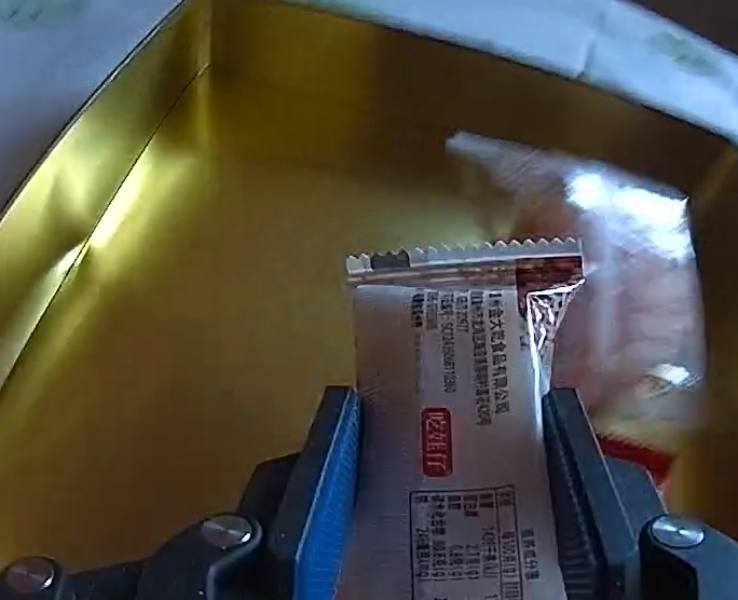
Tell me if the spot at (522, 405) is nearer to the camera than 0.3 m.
yes
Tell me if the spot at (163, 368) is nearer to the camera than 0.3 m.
yes
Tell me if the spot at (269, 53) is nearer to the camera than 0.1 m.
no
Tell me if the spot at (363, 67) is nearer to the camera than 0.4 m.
yes
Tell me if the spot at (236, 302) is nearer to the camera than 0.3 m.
yes
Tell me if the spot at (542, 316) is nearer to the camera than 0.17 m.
yes
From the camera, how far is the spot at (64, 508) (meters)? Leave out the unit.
0.192
